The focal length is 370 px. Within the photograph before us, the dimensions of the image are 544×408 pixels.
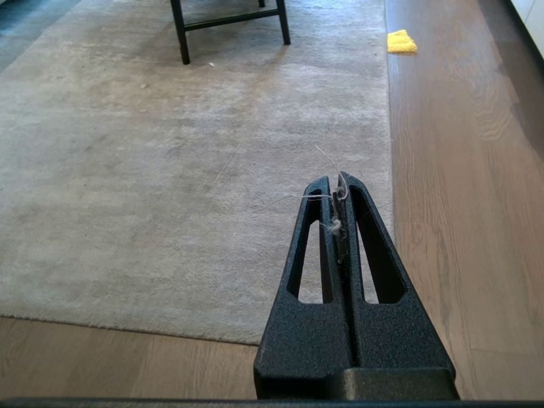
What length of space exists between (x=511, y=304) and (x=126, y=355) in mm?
802

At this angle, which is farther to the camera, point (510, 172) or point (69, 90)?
point (69, 90)

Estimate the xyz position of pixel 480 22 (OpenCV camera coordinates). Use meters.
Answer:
(0.882, -0.769, 1.481)

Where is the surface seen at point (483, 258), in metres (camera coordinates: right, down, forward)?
(0.484, 0.126, 0.795)

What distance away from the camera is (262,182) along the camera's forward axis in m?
1.00

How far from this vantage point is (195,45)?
59.15 inches

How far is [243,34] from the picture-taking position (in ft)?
5.02

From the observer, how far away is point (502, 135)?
1.04 m

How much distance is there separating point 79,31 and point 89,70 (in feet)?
1.18

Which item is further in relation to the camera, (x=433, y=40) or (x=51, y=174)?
(x=433, y=40)

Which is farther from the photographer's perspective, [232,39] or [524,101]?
[232,39]

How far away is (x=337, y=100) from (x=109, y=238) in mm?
799

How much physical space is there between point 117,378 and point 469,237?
82.0 centimetres

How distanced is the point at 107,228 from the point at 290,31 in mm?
1085

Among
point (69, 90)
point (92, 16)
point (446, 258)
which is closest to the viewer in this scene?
point (446, 258)

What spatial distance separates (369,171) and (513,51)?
2.929ft

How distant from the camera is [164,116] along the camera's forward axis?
4.013 ft

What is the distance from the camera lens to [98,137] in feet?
3.88

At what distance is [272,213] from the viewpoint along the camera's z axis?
3.044ft

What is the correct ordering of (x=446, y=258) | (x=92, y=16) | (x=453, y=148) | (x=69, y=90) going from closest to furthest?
(x=446, y=258)
(x=453, y=148)
(x=69, y=90)
(x=92, y=16)

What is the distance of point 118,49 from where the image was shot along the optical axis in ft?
5.03

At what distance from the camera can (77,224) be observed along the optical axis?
0.97 meters

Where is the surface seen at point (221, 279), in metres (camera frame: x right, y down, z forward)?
(-0.112, 0.171, 0.827)
